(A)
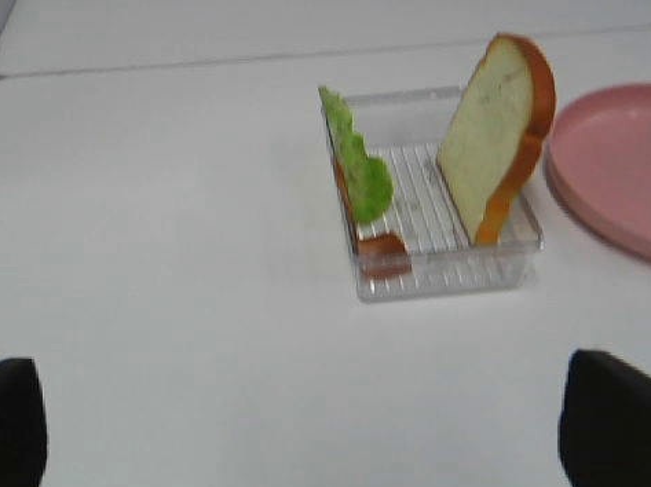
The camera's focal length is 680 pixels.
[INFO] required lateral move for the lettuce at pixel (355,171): right
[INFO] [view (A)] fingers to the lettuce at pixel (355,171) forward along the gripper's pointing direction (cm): 42.1
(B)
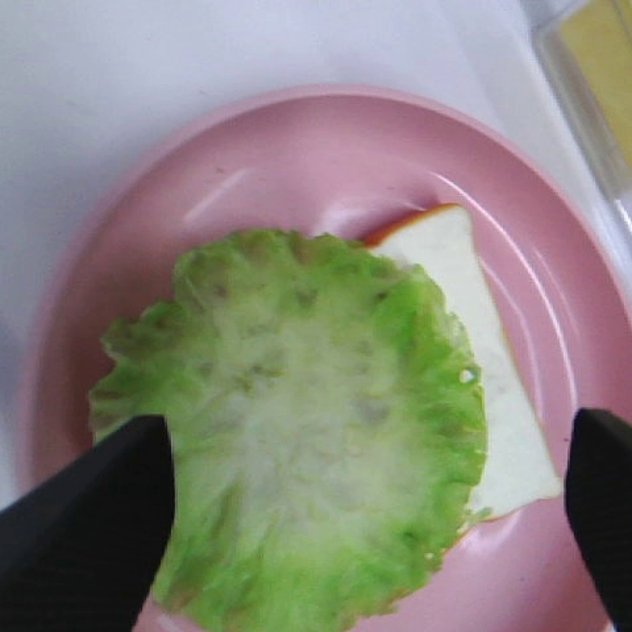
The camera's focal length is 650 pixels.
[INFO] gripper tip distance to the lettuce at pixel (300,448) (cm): 6.6
